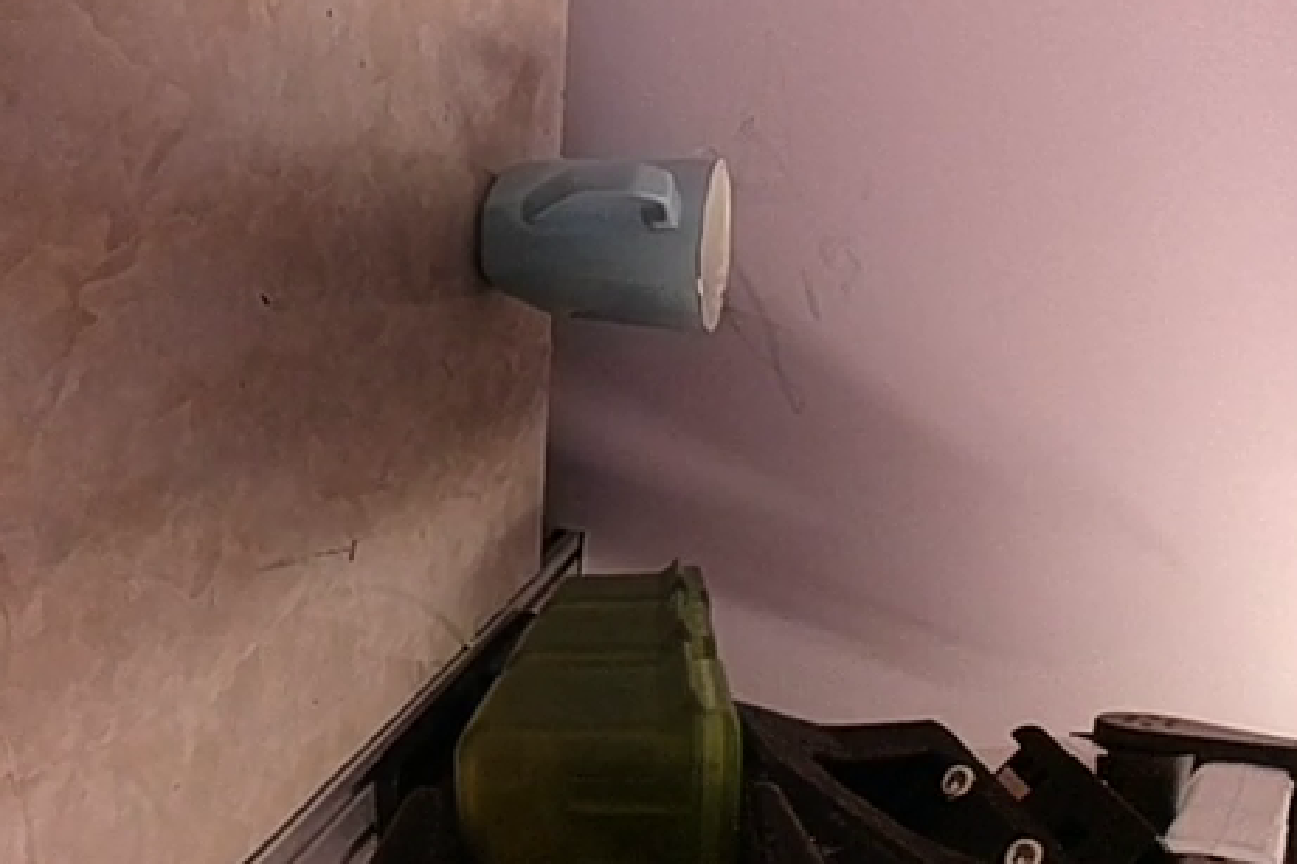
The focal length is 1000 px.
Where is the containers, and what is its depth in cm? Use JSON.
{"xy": [603, 783], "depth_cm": 7.6}
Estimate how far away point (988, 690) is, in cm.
63.1
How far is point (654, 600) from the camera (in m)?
0.110
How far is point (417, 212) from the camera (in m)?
0.410
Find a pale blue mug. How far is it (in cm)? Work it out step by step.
Pixel: (603, 246)
Endpoints: (606, 161), (606, 322)
Size in pixels = 322 - 161 = 161 px
Actual size: about 7.4 cm
Distance from the camera = focal length * actual size / size in pixels = 1000 * 7.4 / 161 = 46.0 cm
